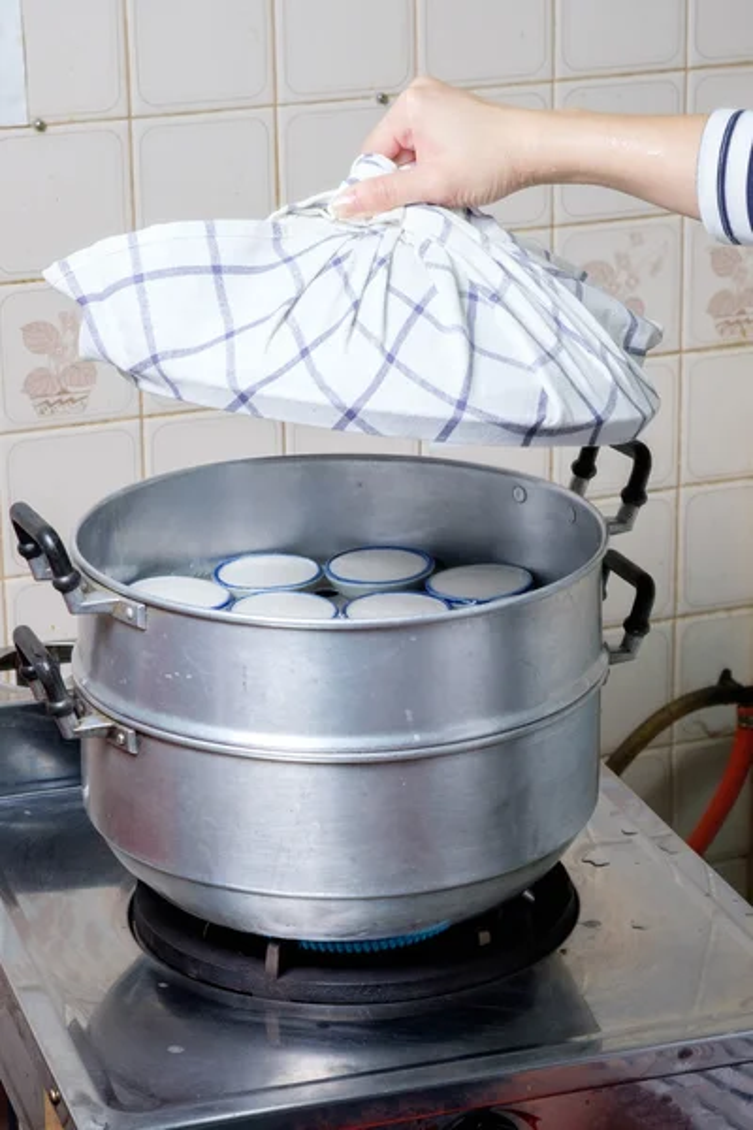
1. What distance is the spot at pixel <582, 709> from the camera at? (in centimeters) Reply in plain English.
In camera coordinates, the spot at pixel <582, 709> has a depth of 164.3 centimeters.
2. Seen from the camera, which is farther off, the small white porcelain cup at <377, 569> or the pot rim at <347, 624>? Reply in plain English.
When the small white porcelain cup at <377, 569> and the pot rim at <347, 624> are compared by camera distance, the farther is the small white porcelain cup.
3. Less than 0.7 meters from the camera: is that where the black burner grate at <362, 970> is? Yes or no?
no
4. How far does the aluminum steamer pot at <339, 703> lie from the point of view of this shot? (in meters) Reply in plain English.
The distance from the camera to the aluminum steamer pot at <339, 703> is 1.540 meters.
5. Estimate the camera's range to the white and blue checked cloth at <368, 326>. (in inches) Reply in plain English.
The distance from the camera to the white and blue checked cloth at <368, 326> is 59.8 inches.
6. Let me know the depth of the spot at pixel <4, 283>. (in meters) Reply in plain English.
The camera is separated from the spot at pixel <4, 283> by 2.138 meters.
